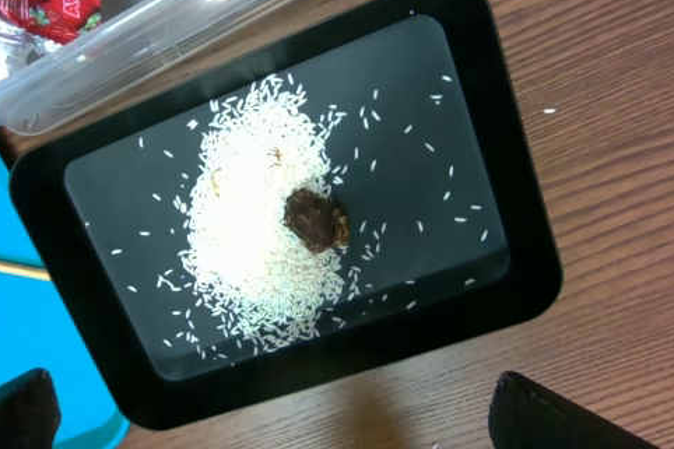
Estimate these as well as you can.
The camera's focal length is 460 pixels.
<question>Should a stitched panorama frame go on the right or left edge to reveal more space on the side of the gripper opposite the red wrapper?</question>
<answer>right</answer>
<question>If this photo were cut into a left photo and a right photo, which one, right or left, would the red wrapper mostly be missing from?</question>
<answer>right</answer>
